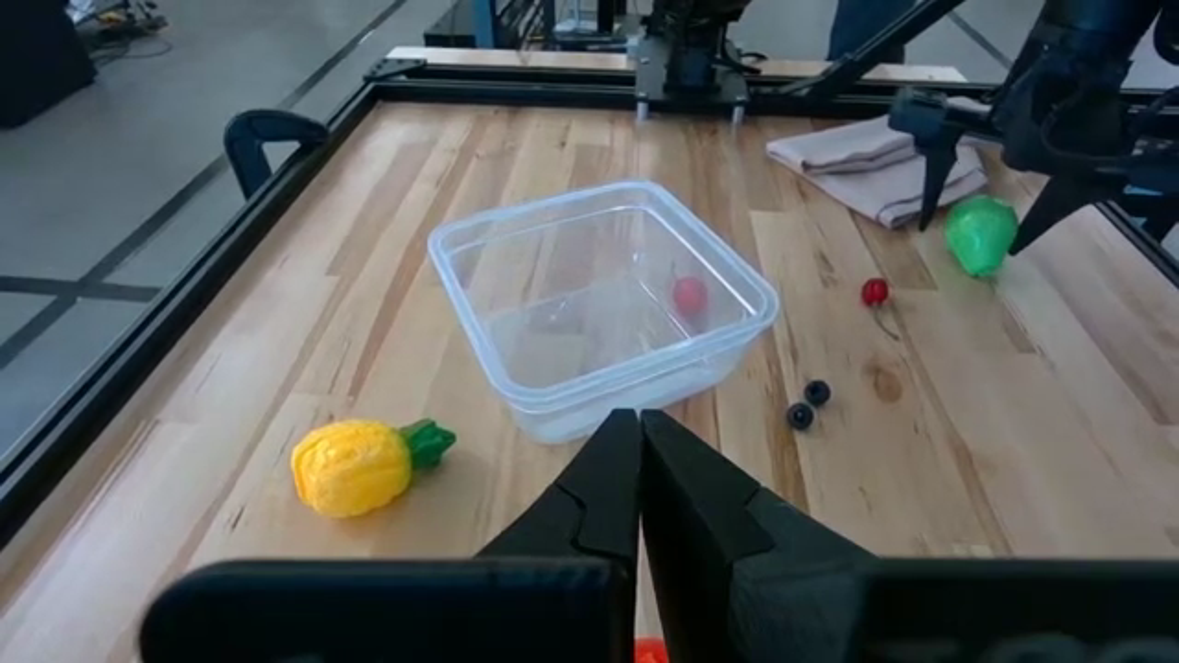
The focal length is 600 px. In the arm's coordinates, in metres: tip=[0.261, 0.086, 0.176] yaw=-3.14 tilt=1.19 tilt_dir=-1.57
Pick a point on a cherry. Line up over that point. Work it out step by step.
Cherry: at (875, 291)
Going straight down, the gripper lands: below the picture
Error right in the picture ~ 0.190 m
Error up in the picture ~ 0.271 m
Picture right, in the arm's axes = (cos(yaw), sin(yaw)) = (cos(-3.14), sin(-3.14)) = (-1.000, -0.002)
Picture up, in the arm's axes = (-sin(yaw), cos(yaw)) = (0.002, -1.000)
Move = error right * picture right + error up * picture up = 0.190 * (-1.000, -0.002) + 0.271 * (0.002, -1.000) = (-0.189, -0.271) m
New position = tip + move = (0.261, 0.086) + (-0.189, -0.271) = (0.072, -0.185) m
Length of the move = sqrt((-0.189)**2 + (-0.271)**2) = 0.330 m
Lined up already (within 0.02 m)? 0.330 >= 0.02, so no
